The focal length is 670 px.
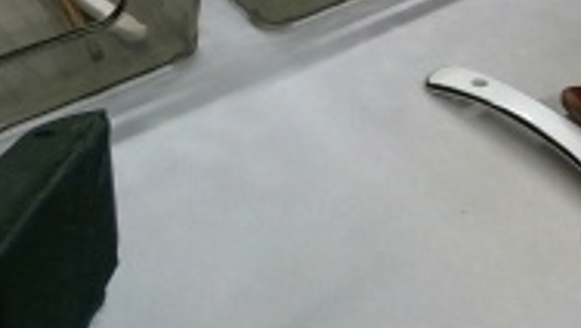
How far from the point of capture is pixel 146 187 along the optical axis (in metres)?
0.21

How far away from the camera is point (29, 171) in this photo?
0.08m

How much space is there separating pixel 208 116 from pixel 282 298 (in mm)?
75

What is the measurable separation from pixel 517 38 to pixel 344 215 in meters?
0.13

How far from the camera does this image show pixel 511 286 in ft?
0.68

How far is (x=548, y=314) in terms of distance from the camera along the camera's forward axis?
8.01 inches

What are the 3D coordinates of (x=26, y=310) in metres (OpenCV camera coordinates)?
(-0.028, 0.015, 0.072)

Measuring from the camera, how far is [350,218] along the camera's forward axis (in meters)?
0.22

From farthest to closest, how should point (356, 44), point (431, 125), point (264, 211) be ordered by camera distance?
point (356, 44) → point (431, 125) → point (264, 211)

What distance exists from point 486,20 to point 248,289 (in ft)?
0.58

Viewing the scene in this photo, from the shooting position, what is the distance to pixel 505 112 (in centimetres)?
24.8

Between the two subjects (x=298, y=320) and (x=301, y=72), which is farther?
(x=301, y=72)

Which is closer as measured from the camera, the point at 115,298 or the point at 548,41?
the point at 115,298

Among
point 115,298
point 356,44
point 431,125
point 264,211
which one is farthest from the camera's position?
point 356,44

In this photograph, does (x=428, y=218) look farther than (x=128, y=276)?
Yes

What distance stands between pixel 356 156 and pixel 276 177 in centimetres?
3.1

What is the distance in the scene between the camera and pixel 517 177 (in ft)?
0.78

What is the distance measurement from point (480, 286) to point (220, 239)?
8.0 centimetres

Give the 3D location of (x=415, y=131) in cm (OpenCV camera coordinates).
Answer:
(4.6, -1.2, 24.6)

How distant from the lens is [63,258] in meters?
0.08

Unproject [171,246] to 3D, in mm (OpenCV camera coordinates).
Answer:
(-35, 24, 203)

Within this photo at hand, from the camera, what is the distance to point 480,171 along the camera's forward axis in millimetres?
238
